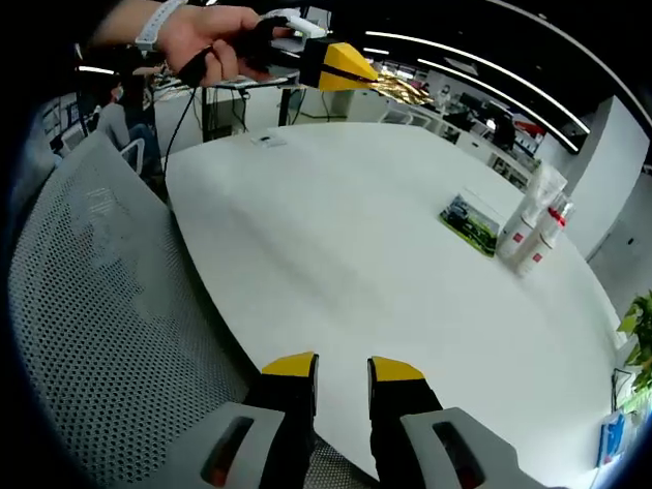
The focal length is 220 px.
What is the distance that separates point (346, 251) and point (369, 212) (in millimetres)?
87

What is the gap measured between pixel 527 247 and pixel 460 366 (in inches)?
9.34

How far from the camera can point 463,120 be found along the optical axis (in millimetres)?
1786

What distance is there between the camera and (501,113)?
8.810 feet

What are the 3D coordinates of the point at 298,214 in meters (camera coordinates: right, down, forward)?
(-0.034, -0.037, 0.264)

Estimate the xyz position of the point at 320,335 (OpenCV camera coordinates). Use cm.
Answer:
(-0.5, 7.2, 16.3)

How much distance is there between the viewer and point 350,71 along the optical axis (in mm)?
135

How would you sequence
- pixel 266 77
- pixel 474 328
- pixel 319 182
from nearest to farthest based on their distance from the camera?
pixel 266 77 → pixel 474 328 → pixel 319 182

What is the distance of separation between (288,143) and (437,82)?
575.9cm

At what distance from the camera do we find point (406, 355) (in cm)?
15.9

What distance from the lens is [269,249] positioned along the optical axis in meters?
0.218

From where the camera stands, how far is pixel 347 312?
0.596ft

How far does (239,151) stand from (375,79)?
1.054ft

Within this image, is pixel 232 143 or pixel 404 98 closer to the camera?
pixel 404 98

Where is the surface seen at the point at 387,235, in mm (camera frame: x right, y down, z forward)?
(76, -12, 264)

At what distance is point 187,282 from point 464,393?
0.913ft

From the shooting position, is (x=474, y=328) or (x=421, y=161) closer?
(x=474, y=328)

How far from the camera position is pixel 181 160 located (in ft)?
1.107

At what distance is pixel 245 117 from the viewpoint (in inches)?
61.95

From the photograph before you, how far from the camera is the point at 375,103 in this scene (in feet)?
7.213

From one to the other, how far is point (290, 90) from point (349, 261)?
0.819 m

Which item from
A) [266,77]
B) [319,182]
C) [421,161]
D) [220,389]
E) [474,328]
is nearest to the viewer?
[220,389]
